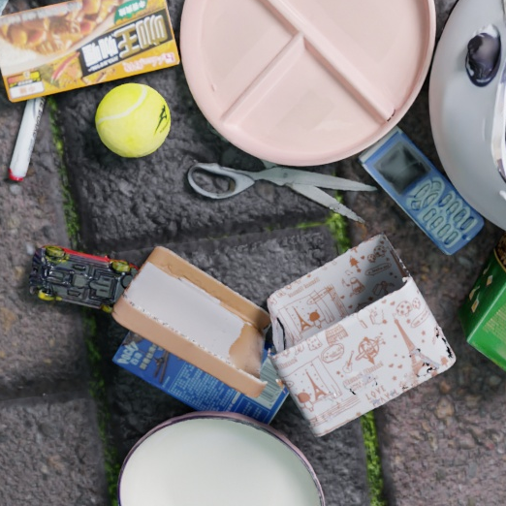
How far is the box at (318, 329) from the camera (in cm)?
75.0
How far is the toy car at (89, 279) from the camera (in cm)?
82.0
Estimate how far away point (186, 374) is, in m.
0.817
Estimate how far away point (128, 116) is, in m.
0.757
